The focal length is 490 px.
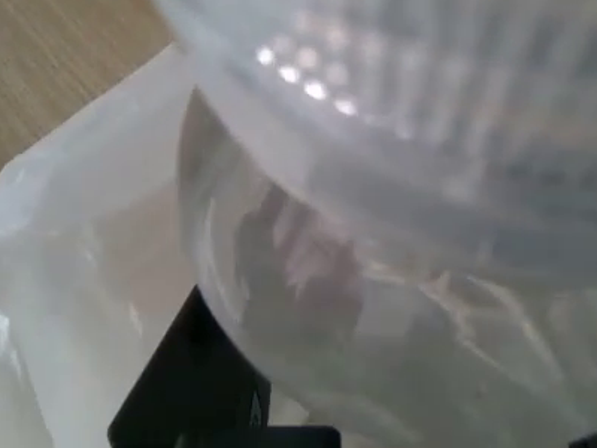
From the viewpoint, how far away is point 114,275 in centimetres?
15.6

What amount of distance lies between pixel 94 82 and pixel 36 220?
0.17 meters

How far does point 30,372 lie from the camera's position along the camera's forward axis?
133 mm

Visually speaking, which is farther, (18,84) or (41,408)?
(18,84)

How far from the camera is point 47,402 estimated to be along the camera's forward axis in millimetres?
134

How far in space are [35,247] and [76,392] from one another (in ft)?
0.14

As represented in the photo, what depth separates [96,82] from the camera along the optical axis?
0.28 metres

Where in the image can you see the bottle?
(476,173)

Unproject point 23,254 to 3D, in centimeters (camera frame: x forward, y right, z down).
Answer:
(13.9, -7.3, 0.8)

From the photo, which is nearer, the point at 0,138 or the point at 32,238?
the point at 32,238

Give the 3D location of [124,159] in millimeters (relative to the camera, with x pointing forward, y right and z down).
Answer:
(152, -51, -19)

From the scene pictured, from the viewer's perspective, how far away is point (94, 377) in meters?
0.15

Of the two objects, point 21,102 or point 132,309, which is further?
point 21,102

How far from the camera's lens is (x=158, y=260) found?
0.17 metres

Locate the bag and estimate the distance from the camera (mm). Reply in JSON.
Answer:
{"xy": [44, 294], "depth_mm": 141}

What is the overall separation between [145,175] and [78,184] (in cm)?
1.9

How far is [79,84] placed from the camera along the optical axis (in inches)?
11.14

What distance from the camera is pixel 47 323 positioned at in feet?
0.46

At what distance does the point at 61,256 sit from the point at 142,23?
0.639 ft
